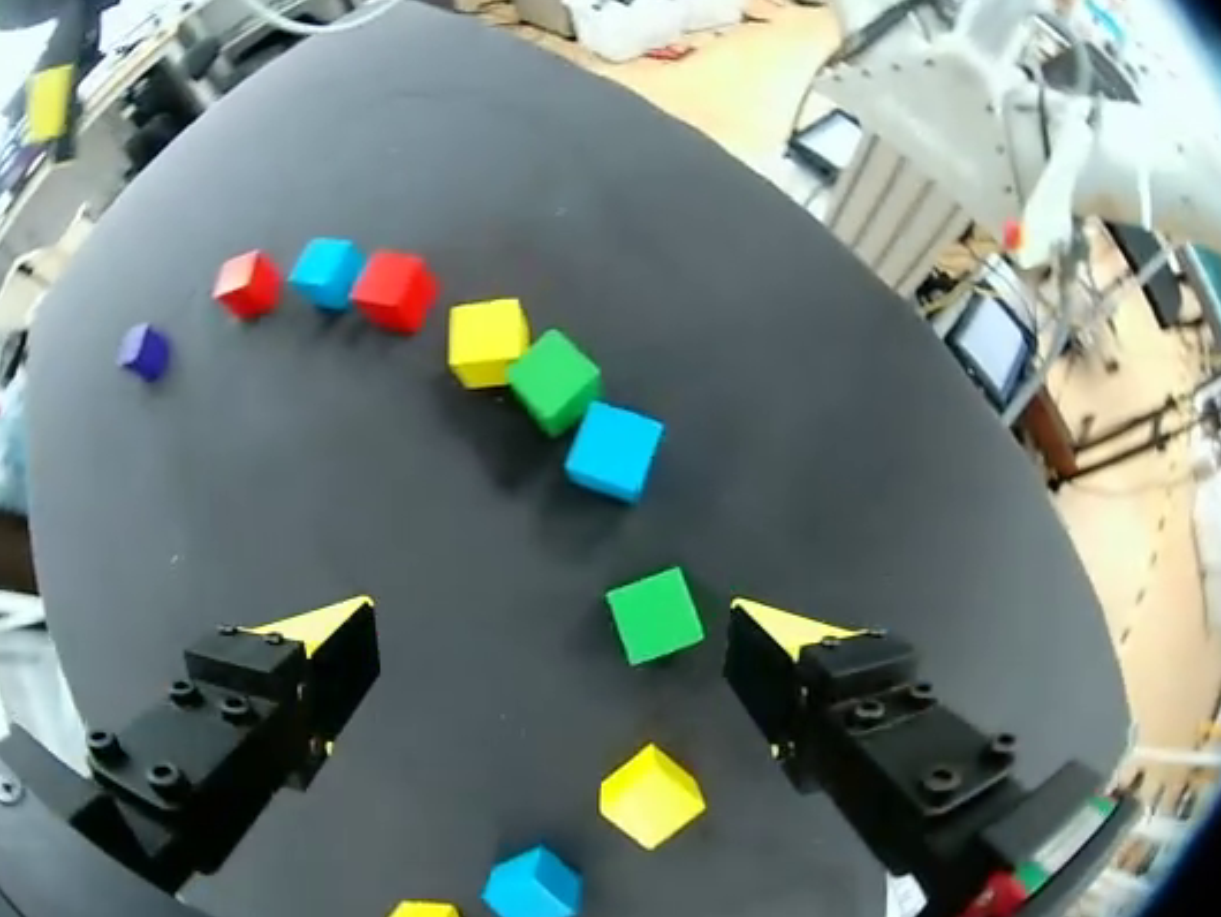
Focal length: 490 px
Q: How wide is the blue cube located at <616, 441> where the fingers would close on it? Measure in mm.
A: 31 millimeters
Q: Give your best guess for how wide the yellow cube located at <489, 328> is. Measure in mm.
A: 35 millimeters
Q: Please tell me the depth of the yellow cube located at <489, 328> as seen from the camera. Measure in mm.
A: 212 millimeters
